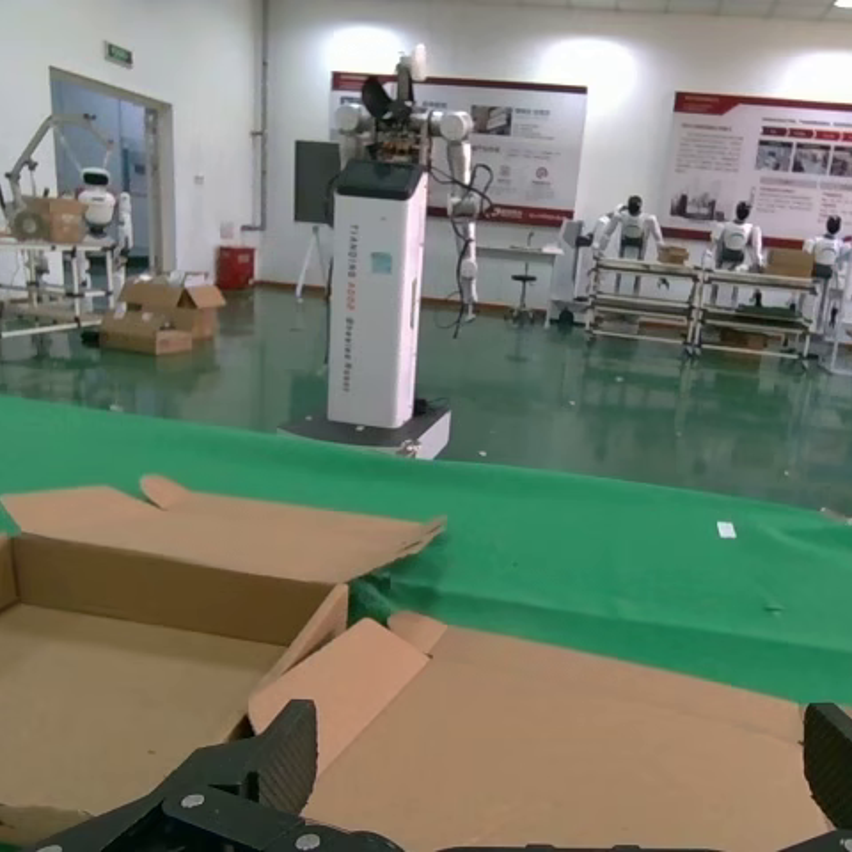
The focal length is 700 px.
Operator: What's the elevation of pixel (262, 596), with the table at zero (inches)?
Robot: 1.1 inches
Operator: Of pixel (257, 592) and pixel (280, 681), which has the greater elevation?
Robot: Pixel (280, 681)
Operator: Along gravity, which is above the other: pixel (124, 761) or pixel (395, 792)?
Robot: Pixel (395, 792)
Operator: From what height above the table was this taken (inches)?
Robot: 10.9 inches
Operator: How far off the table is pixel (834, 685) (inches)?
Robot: 0.0 inches
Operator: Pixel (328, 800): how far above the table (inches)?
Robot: 1.2 inches
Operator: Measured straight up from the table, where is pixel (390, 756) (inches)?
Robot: 0.9 inches
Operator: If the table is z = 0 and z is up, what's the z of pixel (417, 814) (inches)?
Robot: 1.0 inches
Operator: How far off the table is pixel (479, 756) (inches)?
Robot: 0.6 inches
